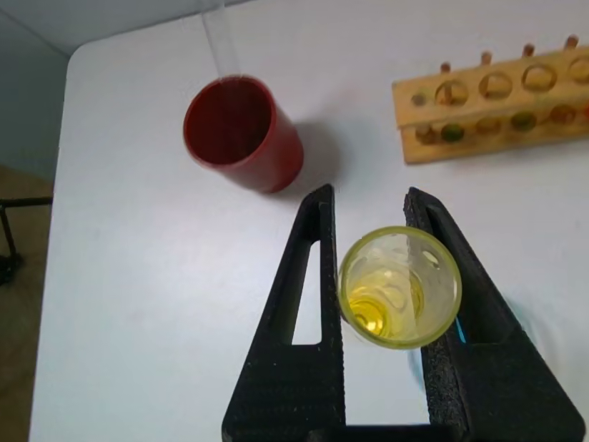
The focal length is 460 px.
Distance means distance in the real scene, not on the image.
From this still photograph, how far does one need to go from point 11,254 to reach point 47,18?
122.4 cm

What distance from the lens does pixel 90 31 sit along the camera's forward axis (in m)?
0.57

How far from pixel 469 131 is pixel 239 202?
0.746 ft

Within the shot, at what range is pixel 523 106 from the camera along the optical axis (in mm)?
307

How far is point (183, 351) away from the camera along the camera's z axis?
443 millimetres

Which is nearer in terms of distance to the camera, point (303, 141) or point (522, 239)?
point (522, 239)

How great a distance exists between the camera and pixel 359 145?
1.427 feet

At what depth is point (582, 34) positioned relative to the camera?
0.39 metres

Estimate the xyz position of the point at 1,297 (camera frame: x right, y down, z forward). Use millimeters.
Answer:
(-958, 250, 1592)

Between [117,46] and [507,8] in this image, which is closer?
[507,8]

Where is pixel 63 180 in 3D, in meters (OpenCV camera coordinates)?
(-0.261, -0.046, 0.547)

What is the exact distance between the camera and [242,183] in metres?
0.41

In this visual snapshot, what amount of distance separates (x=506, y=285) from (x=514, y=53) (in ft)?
0.70

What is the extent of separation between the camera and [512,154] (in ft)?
1.26

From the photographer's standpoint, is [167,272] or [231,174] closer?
[231,174]

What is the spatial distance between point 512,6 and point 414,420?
38.2 centimetres

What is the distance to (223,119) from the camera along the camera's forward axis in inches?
16.66

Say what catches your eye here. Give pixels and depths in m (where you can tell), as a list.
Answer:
- empty clear tube [218,32]
- dark red cup [243,136]: 0.452 m
